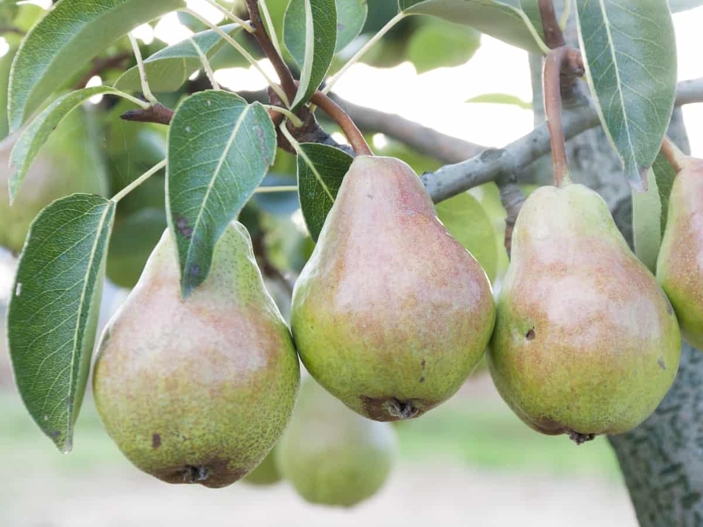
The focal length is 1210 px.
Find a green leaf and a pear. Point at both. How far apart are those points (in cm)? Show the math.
Green leaf: pixel (57, 310), depth ≈ 42.0 cm
Pear: pixel (390, 298), depth ≈ 40.3 cm
Gap in the image plane ≈ 11.5 cm
Depth gap = 42.0 − 40.3 = 1.7 cm
Distance = √(gap in the image plane² + depth gap²) = √(11.5² + 1.7²) = 11.6 cm
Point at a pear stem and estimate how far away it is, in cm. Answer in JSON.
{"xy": [554, 103], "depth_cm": 46.7}
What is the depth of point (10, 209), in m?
0.633
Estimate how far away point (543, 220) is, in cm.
44.4
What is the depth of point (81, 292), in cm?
41.9
